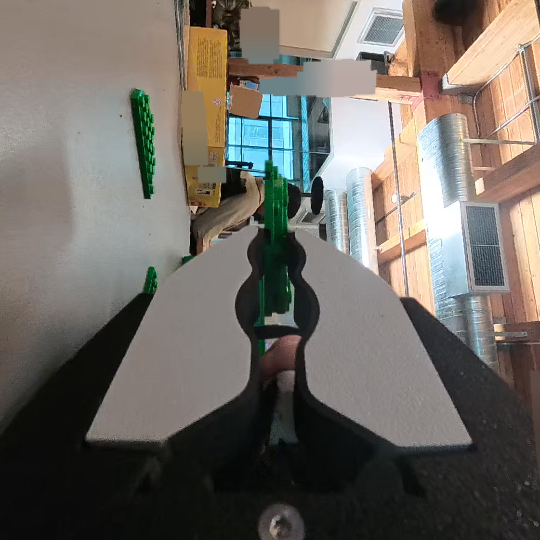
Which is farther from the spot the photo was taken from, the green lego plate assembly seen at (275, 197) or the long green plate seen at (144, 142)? The long green plate.
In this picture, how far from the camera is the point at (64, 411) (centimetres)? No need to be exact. Approximately 7 centimetres.
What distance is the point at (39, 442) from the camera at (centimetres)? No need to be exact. Approximately 6 centimetres.
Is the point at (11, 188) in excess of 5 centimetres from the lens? Yes.
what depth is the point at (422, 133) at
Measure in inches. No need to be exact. Approximately 132 inches.
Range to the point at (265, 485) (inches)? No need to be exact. Approximately 8 inches.
